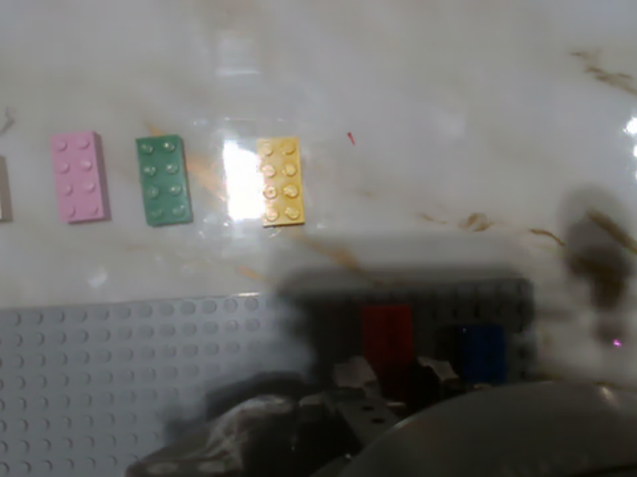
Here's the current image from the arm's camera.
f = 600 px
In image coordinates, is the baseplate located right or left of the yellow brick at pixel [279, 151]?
left
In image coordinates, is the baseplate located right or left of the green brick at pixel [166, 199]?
left
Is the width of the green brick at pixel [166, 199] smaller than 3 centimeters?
Yep
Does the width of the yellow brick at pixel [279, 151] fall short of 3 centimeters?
Yep
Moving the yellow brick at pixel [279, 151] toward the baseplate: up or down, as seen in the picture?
down
